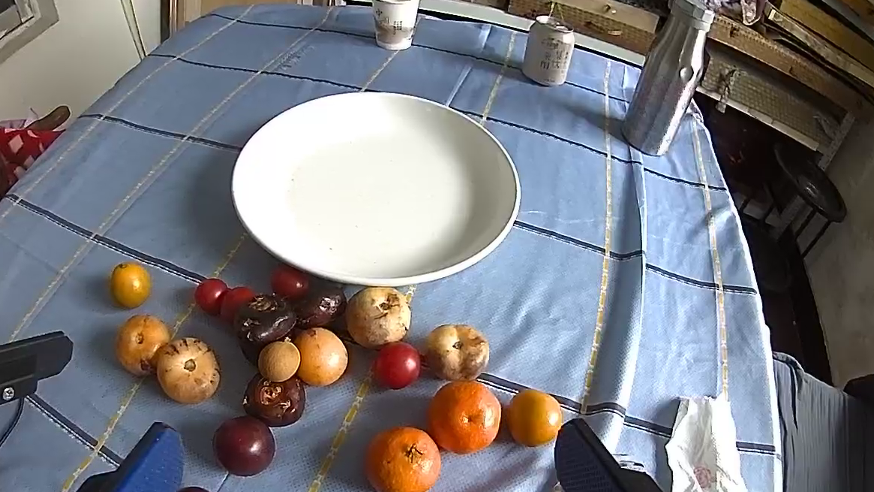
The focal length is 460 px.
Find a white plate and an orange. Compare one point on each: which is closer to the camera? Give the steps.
White plate: at (367, 188), depth ≈ 42.5 cm
Orange: at (463, 412), depth ≈ 27.1 cm
Compare the depths: 27.1 < 42.5
Answer: orange
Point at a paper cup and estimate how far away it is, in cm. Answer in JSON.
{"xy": [396, 8], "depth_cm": 55.9}
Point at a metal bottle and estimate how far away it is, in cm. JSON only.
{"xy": [671, 76], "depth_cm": 40.8}
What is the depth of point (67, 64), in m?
1.122
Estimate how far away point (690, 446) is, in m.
0.282
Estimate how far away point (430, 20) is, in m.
0.667
